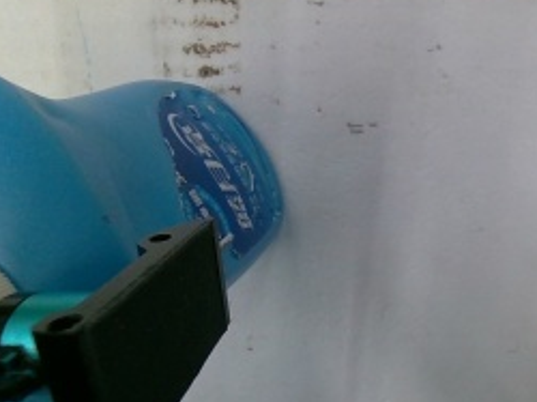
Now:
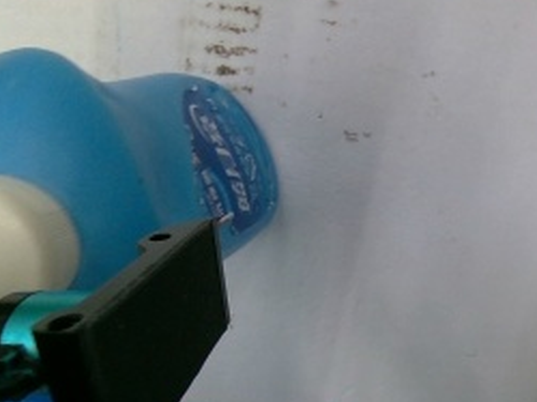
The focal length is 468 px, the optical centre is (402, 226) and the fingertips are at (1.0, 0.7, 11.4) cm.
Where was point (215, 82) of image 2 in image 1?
[199, 86]
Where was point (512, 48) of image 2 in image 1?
[525, 7]
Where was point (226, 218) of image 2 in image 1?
[225, 241]
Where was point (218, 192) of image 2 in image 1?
[211, 212]
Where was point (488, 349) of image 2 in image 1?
[529, 344]
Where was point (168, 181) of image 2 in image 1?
[144, 209]
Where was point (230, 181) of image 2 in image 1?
[226, 197]
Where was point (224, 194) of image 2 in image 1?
[219, 213]
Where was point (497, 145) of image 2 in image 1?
[518, 118]
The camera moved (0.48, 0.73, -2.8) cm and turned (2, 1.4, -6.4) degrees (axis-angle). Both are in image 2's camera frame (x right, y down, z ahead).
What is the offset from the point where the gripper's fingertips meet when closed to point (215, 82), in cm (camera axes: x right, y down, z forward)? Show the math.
In image 1: (199, 86)
Lens distortion: small, but there's too little parallax to triangulate reliably
Depth ≈ 26.4 cm
Right of the camera = (x - centre x) · depth / focal length = (215 - 402) · 26.4 / 468 = -10.5 cm
Down from the camera = (y - centre y) · depth / focal length = (82 - 226) · 26.4 / 468 = -8.1 cm
Offset = (right, down, depth) - fingertips = (-10.5, -8.1, 26.4) - (1.0, 0.7, 11.4) = (-11.5, -8.8, 15.0) cm
If I closed now, would that point be between the fingertips? no
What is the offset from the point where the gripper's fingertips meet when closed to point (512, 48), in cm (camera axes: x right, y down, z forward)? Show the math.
In image 1: (525, 7)
Lens distortion: small
With the camera's turn undone = (525, 7) rotated by (-2, -1.4, 6.4) degrees = (533, 42)
Parallax in x = 533 - 512 = 21 px
Pixels from centre = 533 - 402 = 131 px
Depth = (focal length · move right - pixels from centre · move ahead) / parallax = (468 · 0.48 - 131 · (-2.8)) / 21 = (224.64 - (-366.8)) / 21 = 591.44 / 21 = 28.2 cm
Right of the camera = (x - centre x) · depth / focal length = (512 - 402) · 28.2 / 468 = 6.6 cm
Down from the camera = (y - centre y) · depth / focal length = (48 - 226) · 28.2 / 468 = -10.7 cm
Offset = (right, down, depth) - fingertips = (6.6, -10.7, 28.2) - (1.0, 0.7, 11.4) = (5.6, -11.4, 16.8) cm
If I closed now, would that point be between the fingertips? no
